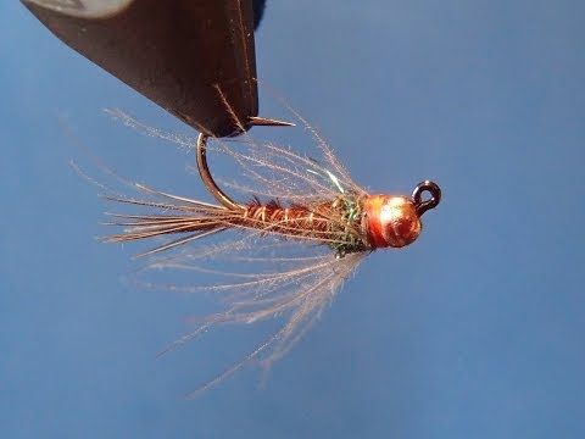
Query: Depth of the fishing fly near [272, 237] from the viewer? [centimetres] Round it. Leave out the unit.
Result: 6
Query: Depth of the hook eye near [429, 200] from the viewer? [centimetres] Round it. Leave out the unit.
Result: 6
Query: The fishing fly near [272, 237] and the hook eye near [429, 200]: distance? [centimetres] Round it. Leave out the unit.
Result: 1
